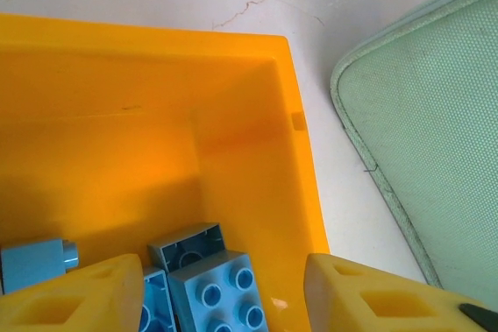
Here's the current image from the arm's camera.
Question: how far forward along the tool axis is the yellow container at (x=239, y=123) relative to the finger tips
Answer: approx. 75 mm

Question: sideways move needed to align with the yellow container at (x=239, y=123)?
Answer: 8 mm to the right

Question: Which way, and how far, should the hand shift sideways to be centered on the blue lego at (x=219, y=302)?
Answer: 1 mm to the left

Question: Need the vertical delta between the gripper's pointing axis and the yellow container at (x=239, y=123) in tool coordinates.
Answer: 13 mm up

